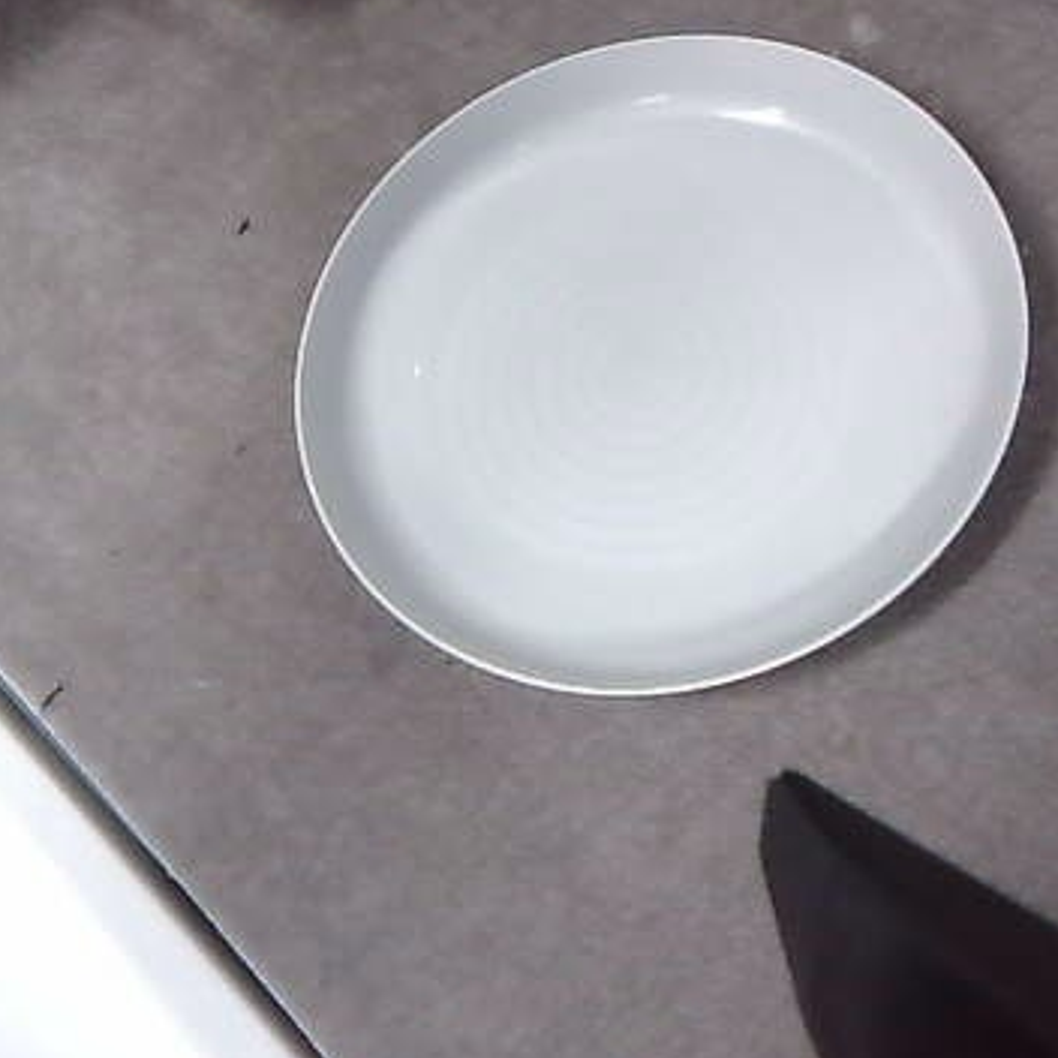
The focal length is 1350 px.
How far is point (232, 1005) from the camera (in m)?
0.350
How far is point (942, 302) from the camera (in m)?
0.336
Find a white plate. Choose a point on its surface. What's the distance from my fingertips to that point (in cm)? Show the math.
Where the fingertips would meet: at (353, 820), depth ≈ 12.3 cm
White plate: at (662, 350), depth ≈ 36.3 cm
Ahead = object depth - fingertip depth = 36.3 - 12.3 = 24.0 cm
Right of the fingertips ≈ 8.5 cm
Down from the fingertips ≈ -6.8 cm
Distance = √(ahead² + right² + down²) = √(24.0² + 8.5² + (-6.8)²) = 26.4 cm
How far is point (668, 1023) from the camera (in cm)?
31.1
